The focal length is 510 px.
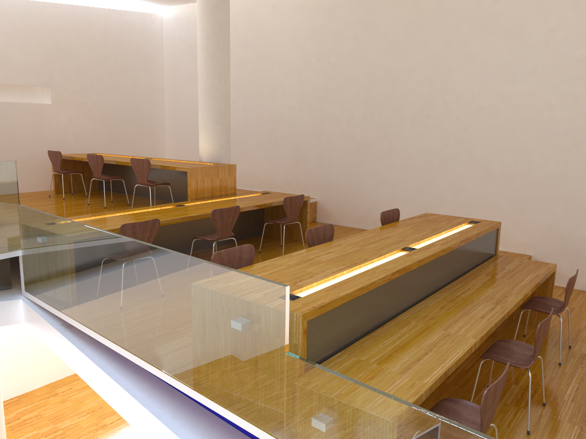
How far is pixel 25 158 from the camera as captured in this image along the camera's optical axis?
7909mm

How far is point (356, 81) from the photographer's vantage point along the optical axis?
23.6 feet

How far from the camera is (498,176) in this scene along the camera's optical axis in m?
6.18

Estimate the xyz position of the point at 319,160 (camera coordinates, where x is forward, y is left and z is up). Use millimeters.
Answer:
(7782, -399, 899)

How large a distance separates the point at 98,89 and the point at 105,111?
0.38m

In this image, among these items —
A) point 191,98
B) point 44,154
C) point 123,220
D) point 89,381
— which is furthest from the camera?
point 191,98

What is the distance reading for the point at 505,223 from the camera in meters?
6.21

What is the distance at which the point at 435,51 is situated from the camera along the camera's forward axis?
645 cm

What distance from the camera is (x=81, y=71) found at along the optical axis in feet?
27.7

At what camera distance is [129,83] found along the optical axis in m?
9.19

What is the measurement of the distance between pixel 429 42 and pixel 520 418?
483 cm

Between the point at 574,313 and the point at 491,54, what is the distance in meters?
3.11

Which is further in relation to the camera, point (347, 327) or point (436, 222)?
point (436, 222)

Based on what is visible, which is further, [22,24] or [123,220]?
[22,24]

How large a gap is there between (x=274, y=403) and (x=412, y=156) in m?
5.04

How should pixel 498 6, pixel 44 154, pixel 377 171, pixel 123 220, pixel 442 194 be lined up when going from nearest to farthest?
pixel 123 220 < pixel 498 6 < pixel 442 194 < pixel 377 171 < pixel 44 154

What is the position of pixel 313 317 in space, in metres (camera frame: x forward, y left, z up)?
(2.47, -0.10, -0.48)

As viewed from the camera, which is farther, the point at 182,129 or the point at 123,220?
the point at 182,129

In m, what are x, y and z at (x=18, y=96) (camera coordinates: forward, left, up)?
(7.91, 4.29, 1.91)

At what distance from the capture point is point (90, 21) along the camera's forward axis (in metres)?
8.46

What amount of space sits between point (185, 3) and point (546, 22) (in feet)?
19.7

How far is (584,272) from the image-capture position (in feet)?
18.8

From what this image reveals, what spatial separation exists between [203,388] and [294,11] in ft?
21.0
